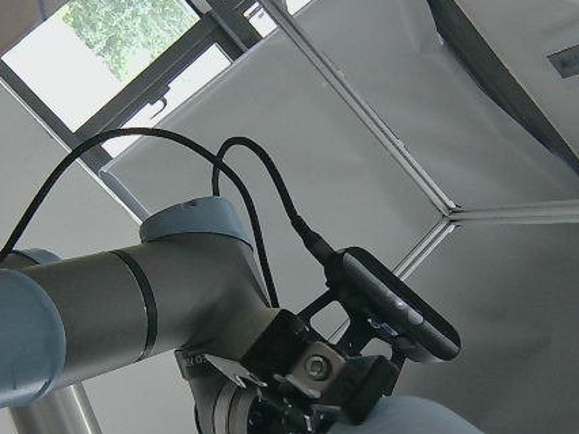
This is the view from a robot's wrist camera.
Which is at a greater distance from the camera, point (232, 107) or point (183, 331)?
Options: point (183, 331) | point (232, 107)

point (232, 107)

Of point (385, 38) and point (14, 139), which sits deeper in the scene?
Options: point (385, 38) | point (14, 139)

point (385, 38)

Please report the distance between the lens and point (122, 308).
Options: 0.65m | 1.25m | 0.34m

0.34m

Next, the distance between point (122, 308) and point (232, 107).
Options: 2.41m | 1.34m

2.41m

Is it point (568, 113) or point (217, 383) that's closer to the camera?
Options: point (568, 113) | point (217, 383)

point (217, 383)

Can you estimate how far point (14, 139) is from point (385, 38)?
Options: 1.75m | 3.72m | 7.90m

1.75m

